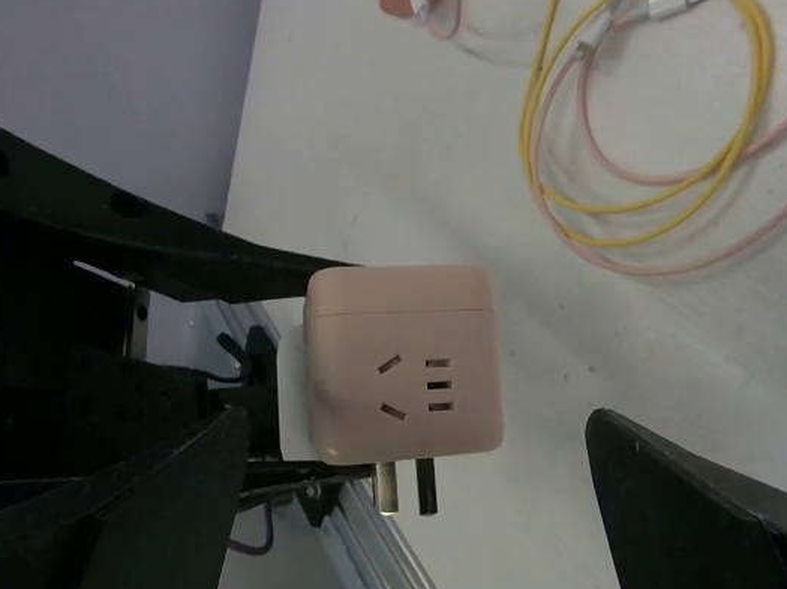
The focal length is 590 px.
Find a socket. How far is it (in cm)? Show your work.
Pixel: (402, 340)
Opposite edges: (396, 267), (408, 457)
Size in pixels = sqrt((408 - 396)**2 + (457 - 267)**2) = 190 px
Real size ~ 5.4 cm
Depth = focal length * real size / size in pixels = 590 * 5.4 / 190 = 16.8 cm
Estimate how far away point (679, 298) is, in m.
0.23
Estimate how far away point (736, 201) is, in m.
0.21
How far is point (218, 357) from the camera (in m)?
0.70
